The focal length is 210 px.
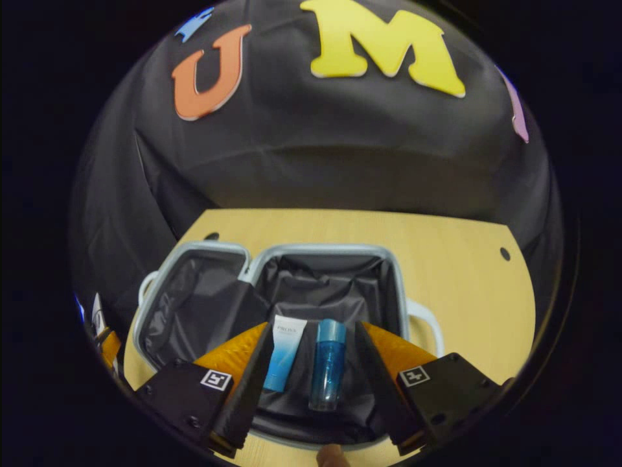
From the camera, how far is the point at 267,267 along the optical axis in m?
0.320

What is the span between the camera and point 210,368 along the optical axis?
0.076 metres

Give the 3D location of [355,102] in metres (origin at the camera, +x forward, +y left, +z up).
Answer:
(0.339, -0.091, 0.315)

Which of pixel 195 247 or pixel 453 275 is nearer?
pixel 453 275

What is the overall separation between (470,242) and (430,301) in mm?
223

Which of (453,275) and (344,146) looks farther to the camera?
(344,146)

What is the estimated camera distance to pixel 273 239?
453mm

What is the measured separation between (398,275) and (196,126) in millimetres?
592

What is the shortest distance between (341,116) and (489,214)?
0.517 metres

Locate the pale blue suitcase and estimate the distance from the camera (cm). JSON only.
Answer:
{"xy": [394, 285], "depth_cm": 24.8}

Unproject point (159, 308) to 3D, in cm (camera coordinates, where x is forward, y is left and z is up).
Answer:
(28.5, 29.2, -16.0)

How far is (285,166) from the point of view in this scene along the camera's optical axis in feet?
1.508

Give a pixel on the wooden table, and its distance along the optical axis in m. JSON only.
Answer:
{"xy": [456, 260], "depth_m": 0.341}

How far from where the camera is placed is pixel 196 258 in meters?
0.376

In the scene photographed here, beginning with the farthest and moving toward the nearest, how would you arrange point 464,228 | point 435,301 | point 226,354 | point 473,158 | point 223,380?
point 464,228 → point 473,158 → point 435,301 → point 226,354 → point 223,380

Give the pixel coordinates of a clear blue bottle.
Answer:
(326, 370)

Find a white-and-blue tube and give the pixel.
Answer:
(284, 353)

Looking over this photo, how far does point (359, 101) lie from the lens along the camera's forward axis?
0.337 metres

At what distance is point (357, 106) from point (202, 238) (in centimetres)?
51.7

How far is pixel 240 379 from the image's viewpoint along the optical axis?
0.234ft

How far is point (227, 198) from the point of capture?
0.560 metres
